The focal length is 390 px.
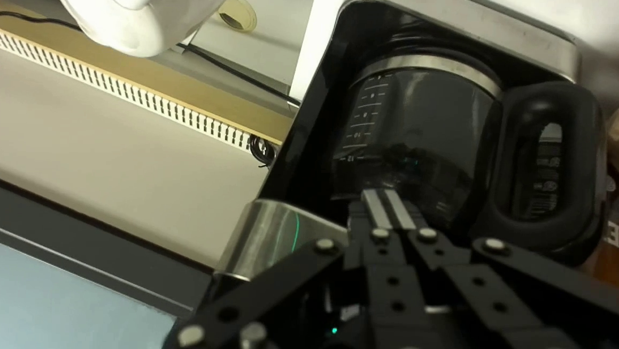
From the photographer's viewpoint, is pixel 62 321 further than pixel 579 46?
Yes

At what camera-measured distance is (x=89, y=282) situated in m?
0.60

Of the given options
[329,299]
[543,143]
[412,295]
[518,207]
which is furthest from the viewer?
[543,143]

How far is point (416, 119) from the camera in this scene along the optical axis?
0.29m

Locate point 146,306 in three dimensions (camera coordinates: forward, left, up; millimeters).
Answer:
(586, 244, -197)

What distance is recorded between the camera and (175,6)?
364 mm

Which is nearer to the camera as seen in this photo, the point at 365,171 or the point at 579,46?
the point at 365,171

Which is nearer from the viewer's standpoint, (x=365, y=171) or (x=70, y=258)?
(x=365, y=171)

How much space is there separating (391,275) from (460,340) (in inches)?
0.84

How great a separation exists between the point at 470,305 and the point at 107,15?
1.259 ft

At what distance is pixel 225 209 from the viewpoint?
63.3cm

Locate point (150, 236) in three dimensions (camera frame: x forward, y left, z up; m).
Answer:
(0.598, 0.242, -0.094)

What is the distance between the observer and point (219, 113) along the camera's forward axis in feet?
2.08

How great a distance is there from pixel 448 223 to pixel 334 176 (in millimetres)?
89

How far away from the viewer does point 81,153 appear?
62.9cm

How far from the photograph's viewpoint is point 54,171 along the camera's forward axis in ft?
2.00

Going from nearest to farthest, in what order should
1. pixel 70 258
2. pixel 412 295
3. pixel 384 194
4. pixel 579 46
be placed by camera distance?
pixel 412 295, pixel 384 194, pixel 579 46, pixel 70 258

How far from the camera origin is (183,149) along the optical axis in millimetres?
662

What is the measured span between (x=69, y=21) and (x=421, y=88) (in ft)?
2.06

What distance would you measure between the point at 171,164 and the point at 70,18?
299mm

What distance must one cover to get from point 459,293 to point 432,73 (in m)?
0.24

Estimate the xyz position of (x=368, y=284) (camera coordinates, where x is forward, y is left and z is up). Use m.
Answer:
(0.098, -0.015, -0.028)

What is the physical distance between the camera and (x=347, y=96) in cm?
34.0
